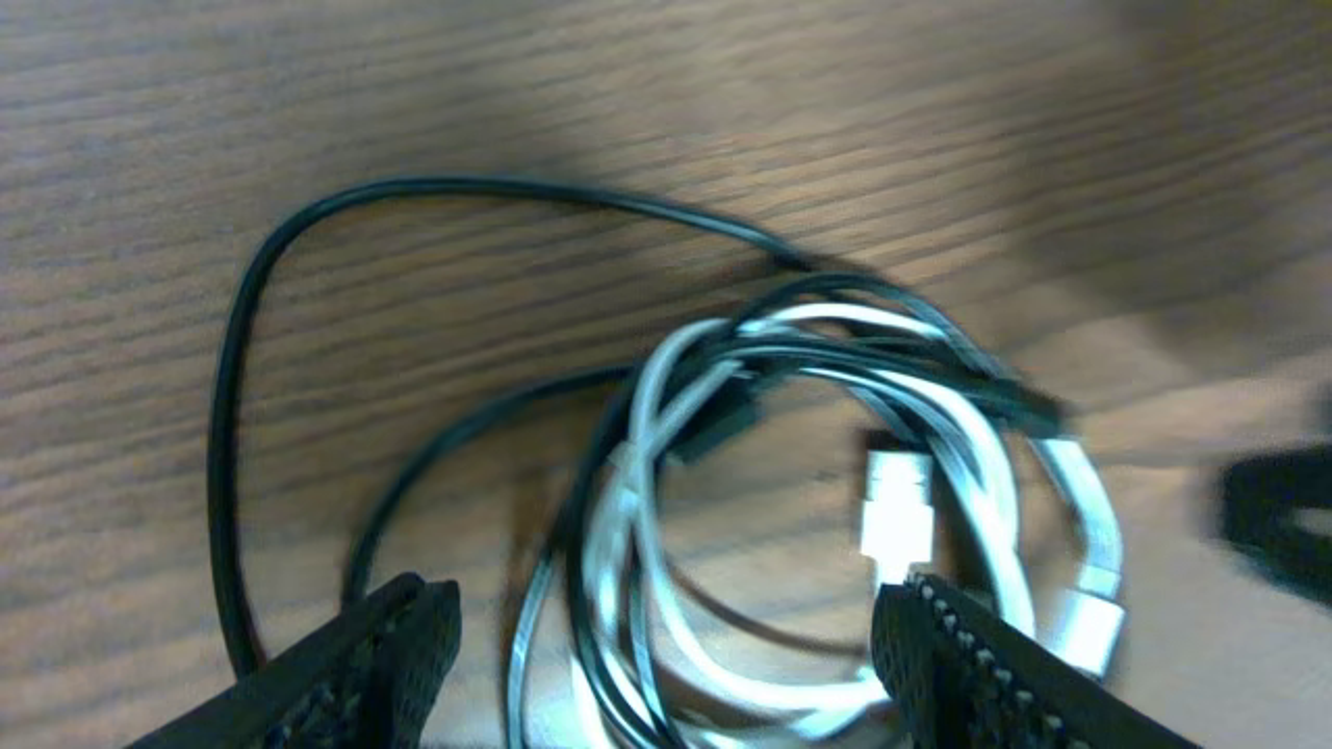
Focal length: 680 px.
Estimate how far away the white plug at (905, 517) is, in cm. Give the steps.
Real size ≈ 1.9 cm
Edges: (862, 517), (933, 517)
Apparent size = 933 - 862 = 71 px
Distance = focal length * real size / apparent size = 680 * 1.9 / 71 = 18.2 cm
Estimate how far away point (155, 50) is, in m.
0.150
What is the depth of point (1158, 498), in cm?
19.3
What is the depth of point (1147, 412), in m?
0.196
